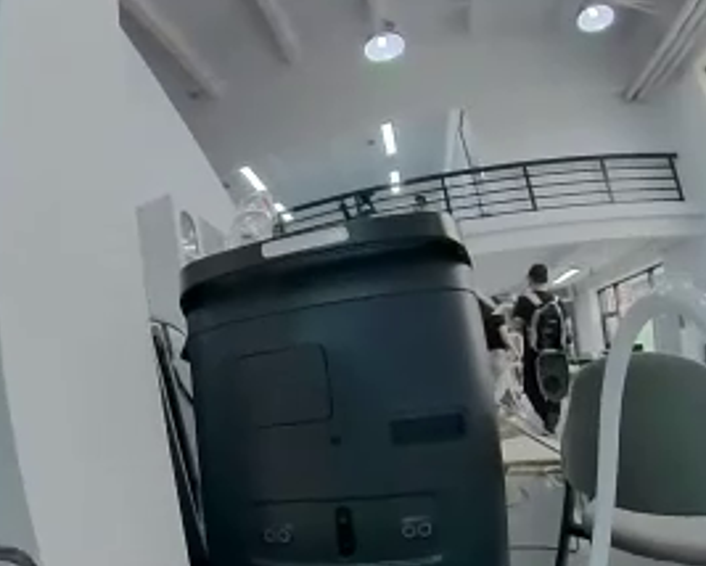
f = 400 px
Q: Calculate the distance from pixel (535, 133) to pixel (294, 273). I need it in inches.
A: 256.6in
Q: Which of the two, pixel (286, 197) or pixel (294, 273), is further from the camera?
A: pixel (286, 197)
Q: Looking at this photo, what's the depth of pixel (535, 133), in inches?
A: 241.2in
